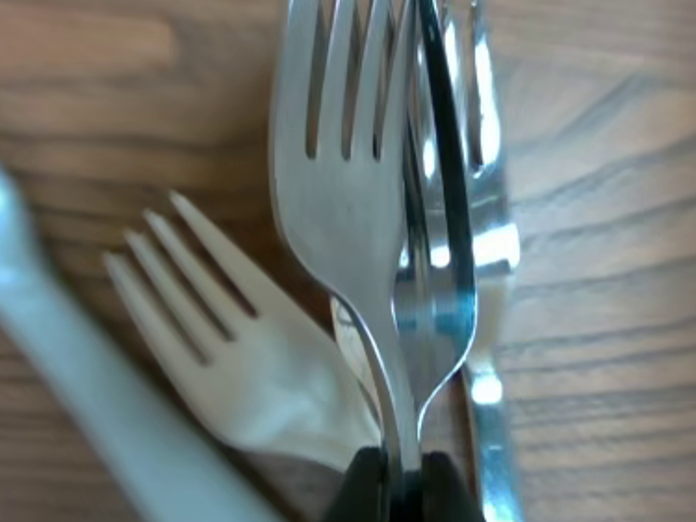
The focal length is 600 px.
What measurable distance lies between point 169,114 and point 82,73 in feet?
0.065

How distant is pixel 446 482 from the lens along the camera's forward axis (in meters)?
0.079

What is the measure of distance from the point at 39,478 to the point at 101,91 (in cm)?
8.2

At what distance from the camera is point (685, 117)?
0.425 feet

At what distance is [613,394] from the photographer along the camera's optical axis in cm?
13.1

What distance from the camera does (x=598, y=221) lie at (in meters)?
0.130

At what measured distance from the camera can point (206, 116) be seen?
0.431 ft

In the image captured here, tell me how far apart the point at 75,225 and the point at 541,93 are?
0.341 feet

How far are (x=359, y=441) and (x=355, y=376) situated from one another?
0.013 metres

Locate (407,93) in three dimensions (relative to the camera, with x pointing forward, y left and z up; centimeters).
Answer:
(11.3, -1.1, 3.1)

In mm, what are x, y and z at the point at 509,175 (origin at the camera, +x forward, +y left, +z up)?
(130, -36, 19)

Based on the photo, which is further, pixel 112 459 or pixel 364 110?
pixel 112 459

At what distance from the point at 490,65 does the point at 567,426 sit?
0.269ft

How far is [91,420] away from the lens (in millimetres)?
131

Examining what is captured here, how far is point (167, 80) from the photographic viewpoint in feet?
0.431

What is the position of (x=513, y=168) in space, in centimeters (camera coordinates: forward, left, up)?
(13.0, -3.7, 2.1)

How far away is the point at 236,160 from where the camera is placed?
0.131m

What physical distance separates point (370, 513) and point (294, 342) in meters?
0.052

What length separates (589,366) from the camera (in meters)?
0.131
